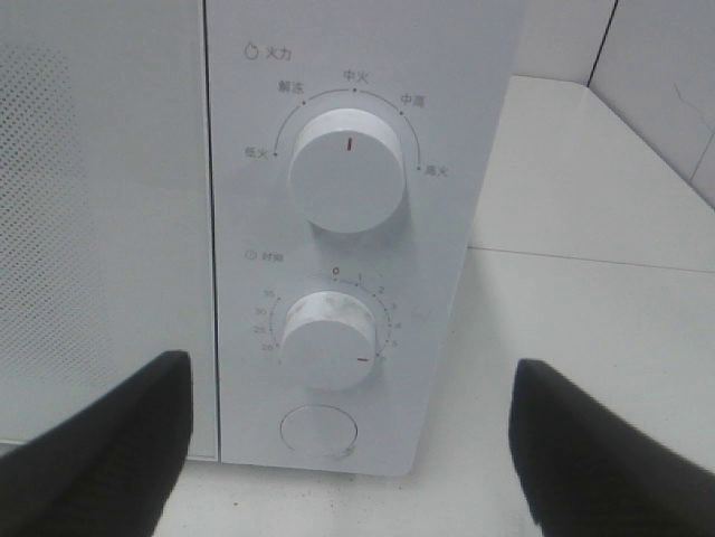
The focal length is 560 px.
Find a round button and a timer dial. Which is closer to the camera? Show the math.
Round button: at (321, 431), depth ≈ 25.4 cm
Timer dial: at (330, 340), depth ≈ 20.4 cm
Depths: 20.4 < 25.4
Closer: timer dial
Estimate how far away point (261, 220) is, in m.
0.196
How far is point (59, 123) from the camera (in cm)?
17.9
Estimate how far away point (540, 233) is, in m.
0.520
